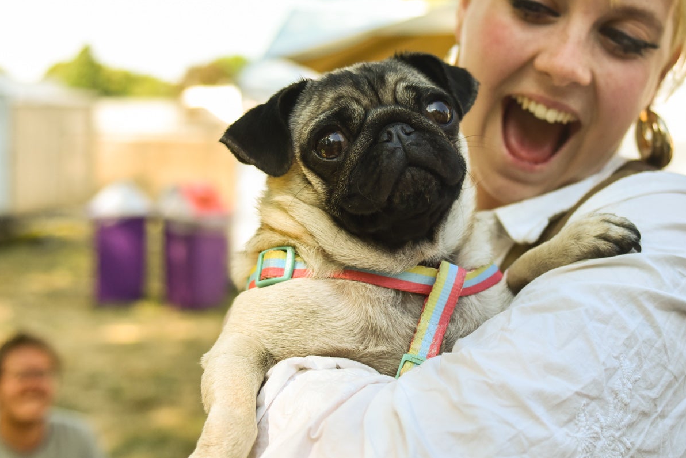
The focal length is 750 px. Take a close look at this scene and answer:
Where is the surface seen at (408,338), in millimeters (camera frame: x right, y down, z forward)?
(159, 261, 1789)

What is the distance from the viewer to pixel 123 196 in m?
11.4

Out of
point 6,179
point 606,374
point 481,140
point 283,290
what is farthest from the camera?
point 6,179

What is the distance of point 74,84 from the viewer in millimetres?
56638

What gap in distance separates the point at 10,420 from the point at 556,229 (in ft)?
12.3

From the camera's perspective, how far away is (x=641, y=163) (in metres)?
2.07

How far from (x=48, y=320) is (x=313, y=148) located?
994 centimetres

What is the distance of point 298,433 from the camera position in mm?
1328

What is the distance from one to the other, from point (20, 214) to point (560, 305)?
1983cm

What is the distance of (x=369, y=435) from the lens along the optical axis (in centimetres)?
125

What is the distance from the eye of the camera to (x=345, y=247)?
1.90 meters

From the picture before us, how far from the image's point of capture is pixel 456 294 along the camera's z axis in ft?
5.78

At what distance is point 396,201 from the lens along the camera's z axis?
1.77 m

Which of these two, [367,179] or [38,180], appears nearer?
[367,179]

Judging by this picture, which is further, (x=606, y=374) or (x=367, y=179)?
(x=367, y=179)

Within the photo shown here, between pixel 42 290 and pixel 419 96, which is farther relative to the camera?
pixel 42 290

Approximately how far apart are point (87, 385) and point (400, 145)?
7240 millimetres

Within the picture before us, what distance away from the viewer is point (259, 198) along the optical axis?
2.14 m

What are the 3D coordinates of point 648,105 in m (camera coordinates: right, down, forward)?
(0.92, -0.37, 2.18)

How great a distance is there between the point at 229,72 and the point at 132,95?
111 ft

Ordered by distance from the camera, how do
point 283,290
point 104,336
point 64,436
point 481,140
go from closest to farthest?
point 283,290 → point 481,140 → point 64,436 → point 104,336

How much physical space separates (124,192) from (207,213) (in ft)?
4.67

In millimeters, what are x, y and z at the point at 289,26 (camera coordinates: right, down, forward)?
(-573, -2194, 8091)
